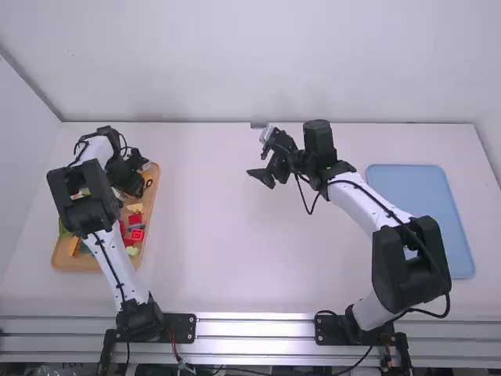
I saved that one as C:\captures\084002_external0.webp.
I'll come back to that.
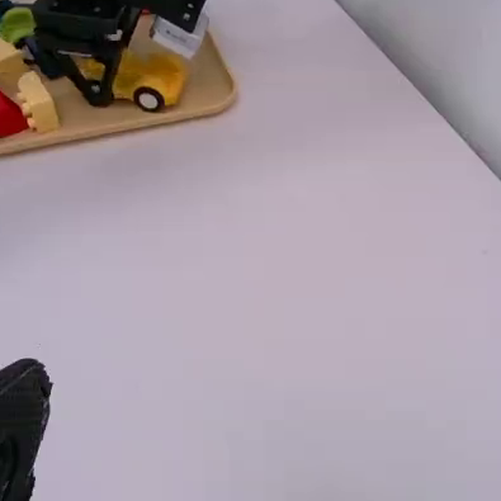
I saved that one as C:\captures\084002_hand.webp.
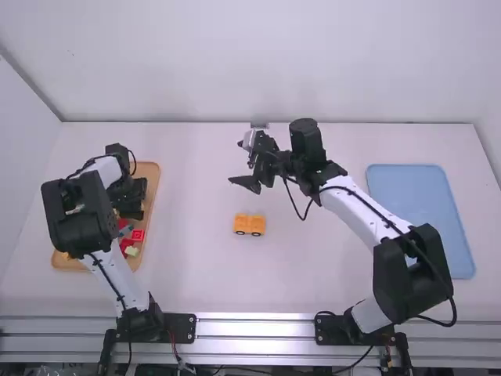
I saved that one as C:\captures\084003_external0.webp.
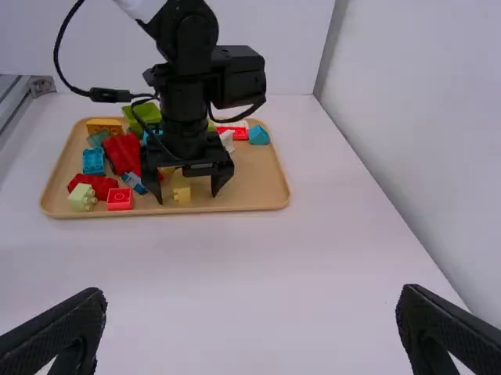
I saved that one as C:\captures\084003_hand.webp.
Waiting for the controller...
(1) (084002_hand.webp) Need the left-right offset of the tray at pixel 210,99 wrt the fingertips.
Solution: Around 7.5cm to the left.
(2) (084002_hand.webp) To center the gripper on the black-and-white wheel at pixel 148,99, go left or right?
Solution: Pretty sure it's left.
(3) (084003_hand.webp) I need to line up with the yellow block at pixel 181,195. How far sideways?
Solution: Probably 10.7cm to the left.
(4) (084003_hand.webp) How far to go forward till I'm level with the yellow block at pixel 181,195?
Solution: About 34.5cm, forward only.
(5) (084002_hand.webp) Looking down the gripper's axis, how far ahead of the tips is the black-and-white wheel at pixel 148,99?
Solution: That'd be 37.9cm.
